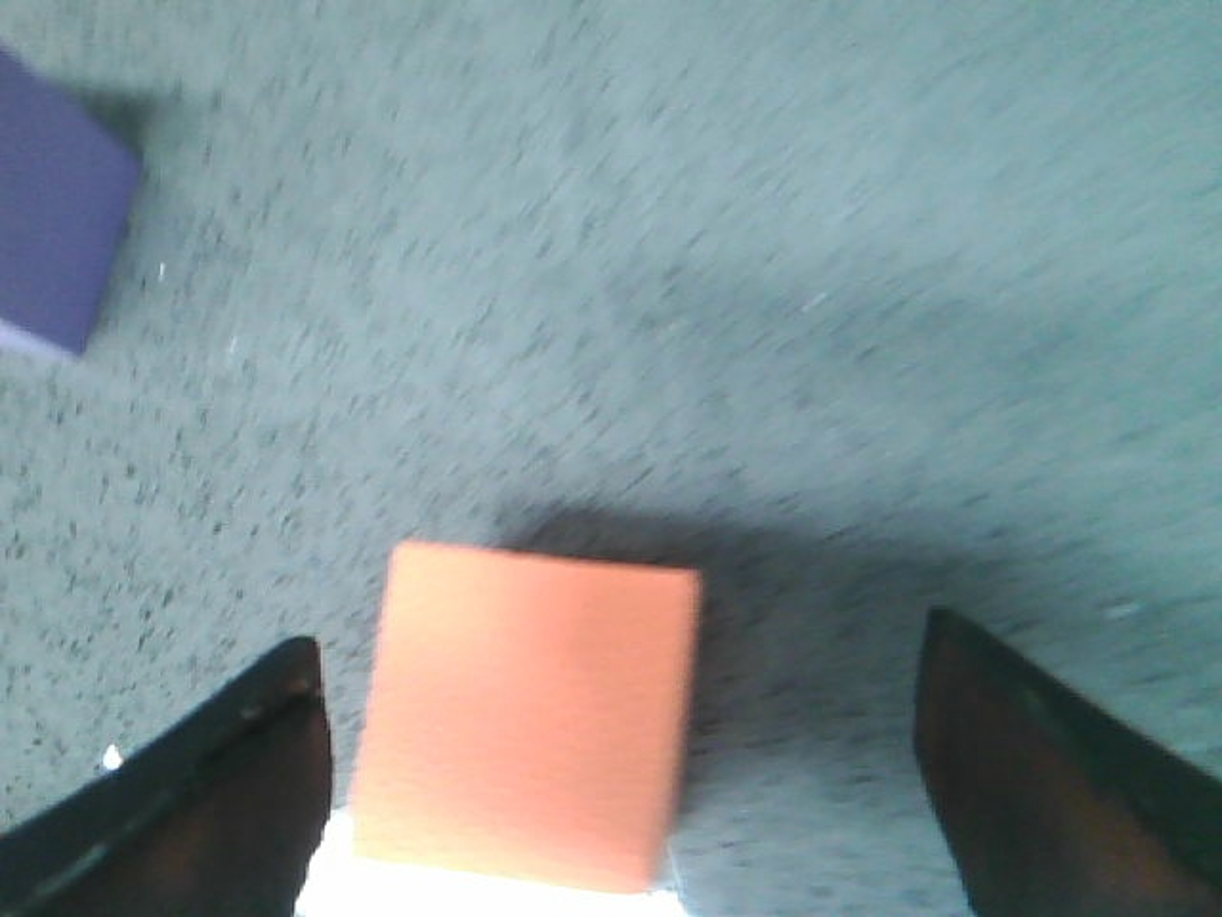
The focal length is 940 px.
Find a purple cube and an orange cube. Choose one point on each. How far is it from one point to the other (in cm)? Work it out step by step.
Purple cube: at (69, 176), depth ~ 24.1 cm
Orange cube: at (527, 711), depth ~ 17.3 cm
Gap in the image plane ~ 16.9 cm
Depth gap = 24.1 - 17.3 = 6.8 cm
Distance = sqrt(gap in the image plane**2 + depth gap**2) = sqrt(16.9**2 + 6.8**2) = 18.2 cm
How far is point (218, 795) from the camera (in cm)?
8.5
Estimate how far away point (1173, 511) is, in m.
0.227
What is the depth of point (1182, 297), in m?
0.237
